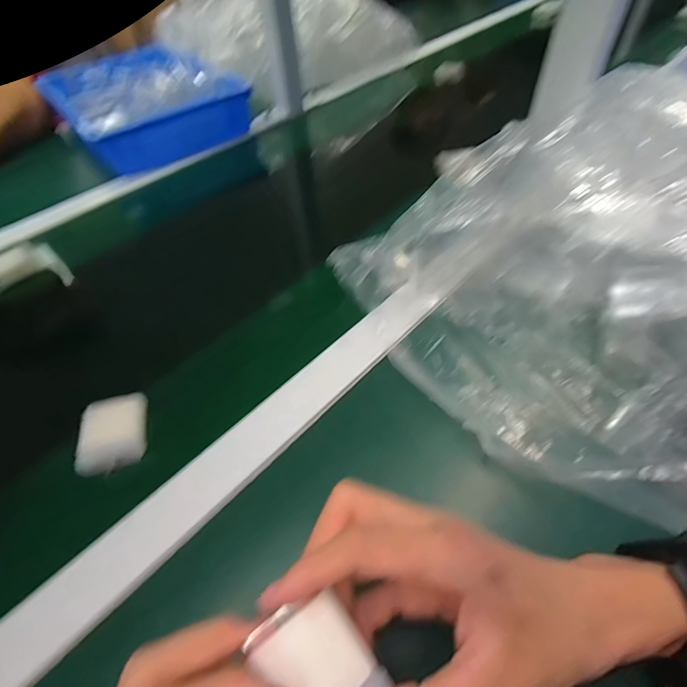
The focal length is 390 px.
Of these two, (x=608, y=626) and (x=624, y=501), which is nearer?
(x=608, y=626)

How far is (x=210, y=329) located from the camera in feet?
1.970

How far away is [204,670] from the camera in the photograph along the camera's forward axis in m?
0.152

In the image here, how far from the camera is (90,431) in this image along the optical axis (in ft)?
0.942

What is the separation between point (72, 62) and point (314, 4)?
0.439 meters

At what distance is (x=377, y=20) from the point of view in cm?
71.9

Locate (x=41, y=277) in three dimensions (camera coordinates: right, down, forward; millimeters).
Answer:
(-355, -77, 463)

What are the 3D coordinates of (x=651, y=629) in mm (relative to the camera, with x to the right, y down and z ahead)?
(131, 122, 168)

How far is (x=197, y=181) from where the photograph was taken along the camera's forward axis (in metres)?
0.596

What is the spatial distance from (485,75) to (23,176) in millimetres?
1133

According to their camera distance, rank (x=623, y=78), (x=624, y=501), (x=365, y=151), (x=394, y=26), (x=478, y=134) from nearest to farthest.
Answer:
(x=624, y=501)
(x=623, y=78)
(x=394, y=26)
(x=478, y=134)
(x=365, y=151)

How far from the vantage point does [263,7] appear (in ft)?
1.870

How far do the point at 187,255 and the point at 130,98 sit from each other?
274mm

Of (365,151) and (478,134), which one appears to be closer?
(478,134)

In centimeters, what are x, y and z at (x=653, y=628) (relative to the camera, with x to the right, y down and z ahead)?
(13.3, 12.2, 16.9)

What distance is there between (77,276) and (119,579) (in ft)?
1.292

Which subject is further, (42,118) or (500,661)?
(42,118)

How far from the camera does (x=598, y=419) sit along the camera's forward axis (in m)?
0.294

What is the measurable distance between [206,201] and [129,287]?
18.0 cm

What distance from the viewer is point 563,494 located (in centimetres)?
26.0

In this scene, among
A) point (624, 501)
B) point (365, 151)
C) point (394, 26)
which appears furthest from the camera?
point (365, 151)

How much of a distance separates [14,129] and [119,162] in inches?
9.87

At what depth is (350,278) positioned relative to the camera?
363 millimetres
